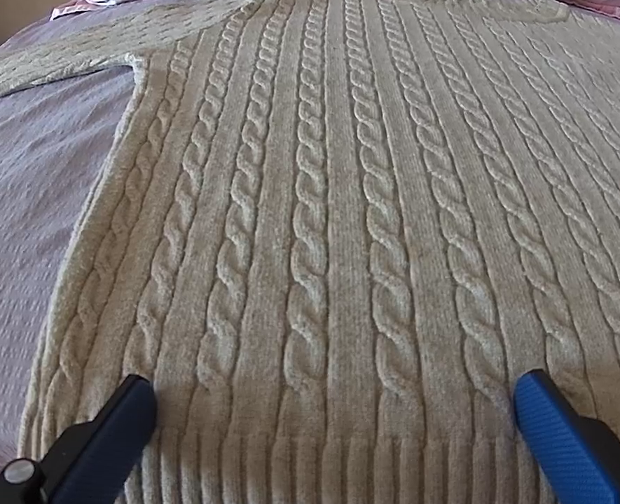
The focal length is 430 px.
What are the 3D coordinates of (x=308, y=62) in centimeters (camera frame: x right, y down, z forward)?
(-0.2, -11.2, 23.6)

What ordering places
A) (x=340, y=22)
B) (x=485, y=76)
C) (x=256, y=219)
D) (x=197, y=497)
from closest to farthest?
(x=197, y=497)
(x=256, y=219)
(x=485, y=76)
(x=340, y=22)

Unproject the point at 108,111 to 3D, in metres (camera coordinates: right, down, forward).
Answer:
(-0.121, -0.084, 0.227)

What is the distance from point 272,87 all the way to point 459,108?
9.9 cm

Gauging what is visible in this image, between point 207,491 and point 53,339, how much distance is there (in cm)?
6.9

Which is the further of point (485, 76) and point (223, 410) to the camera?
point (485, 76)

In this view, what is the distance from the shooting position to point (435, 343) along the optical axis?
117mm

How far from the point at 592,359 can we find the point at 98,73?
0.334 meters

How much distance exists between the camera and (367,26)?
0.279 m

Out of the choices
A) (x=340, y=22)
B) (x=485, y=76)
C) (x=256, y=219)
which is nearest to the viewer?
(x=256, y=219)

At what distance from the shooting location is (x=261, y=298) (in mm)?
131

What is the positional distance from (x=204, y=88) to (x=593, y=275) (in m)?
0.209

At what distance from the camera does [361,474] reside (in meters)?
0.095

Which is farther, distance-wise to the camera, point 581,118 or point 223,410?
point 581,118

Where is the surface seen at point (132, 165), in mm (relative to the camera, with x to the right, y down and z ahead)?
(-79, -38, 176)

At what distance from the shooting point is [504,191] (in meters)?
0.157

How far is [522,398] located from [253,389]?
0.236 ft

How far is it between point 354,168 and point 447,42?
161 mm

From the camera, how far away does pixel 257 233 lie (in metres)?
0.149

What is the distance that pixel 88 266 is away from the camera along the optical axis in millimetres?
138

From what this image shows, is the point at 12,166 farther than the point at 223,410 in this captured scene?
Yes

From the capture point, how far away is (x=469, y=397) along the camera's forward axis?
0.344 feet

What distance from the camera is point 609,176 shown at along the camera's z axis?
161 mm
